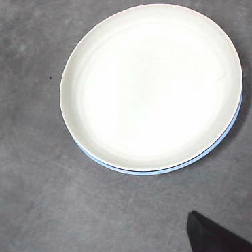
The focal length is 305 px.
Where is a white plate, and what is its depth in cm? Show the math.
Pixel: (152, 85)
Edges: (60, 89), (242, 89)
Size in pixels = 242 - 60 = 182 px
Real size ≈ 21.0 cm
Distance from the camera = focal length × real size / size in pixels = 305 × 21.0 / 182 = 35.2 cm
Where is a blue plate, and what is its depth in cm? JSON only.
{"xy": [160, 171], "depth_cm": 32.4}
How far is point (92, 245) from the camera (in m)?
0.33
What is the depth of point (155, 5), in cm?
39.0
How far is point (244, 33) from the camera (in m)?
0.37
